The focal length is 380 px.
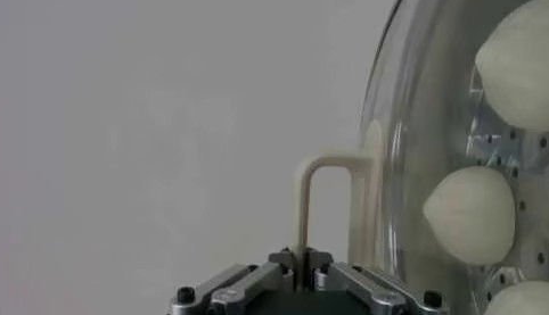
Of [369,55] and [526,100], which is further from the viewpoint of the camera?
[369,55]

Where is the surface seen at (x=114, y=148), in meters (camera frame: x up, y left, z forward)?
(0.012, 0.206, 0.487)

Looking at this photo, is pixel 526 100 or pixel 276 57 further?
pixel 276 57

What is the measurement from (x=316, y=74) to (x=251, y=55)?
0.088 m

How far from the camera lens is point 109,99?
48.8cm

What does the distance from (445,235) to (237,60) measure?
1.106ft

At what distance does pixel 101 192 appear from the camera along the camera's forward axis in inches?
19.12

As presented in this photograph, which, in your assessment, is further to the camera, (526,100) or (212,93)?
(212,93)

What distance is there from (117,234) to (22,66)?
0.251m

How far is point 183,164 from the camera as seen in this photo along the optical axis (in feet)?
1.604

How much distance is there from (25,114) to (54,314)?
10.31 inches

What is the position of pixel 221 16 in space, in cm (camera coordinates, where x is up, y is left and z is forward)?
(18.2, 6.8, 48.8)

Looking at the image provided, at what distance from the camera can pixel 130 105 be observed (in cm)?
48.7

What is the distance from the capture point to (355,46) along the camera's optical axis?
0.487 m

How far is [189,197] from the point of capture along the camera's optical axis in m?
0.491

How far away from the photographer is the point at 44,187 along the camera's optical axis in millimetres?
488

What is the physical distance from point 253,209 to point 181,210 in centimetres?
9.3

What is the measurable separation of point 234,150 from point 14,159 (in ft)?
0.934

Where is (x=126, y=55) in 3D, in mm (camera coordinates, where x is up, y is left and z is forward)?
(132, 190, 488)

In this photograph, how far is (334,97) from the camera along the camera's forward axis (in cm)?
48.9

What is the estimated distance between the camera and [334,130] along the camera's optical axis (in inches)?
19.27
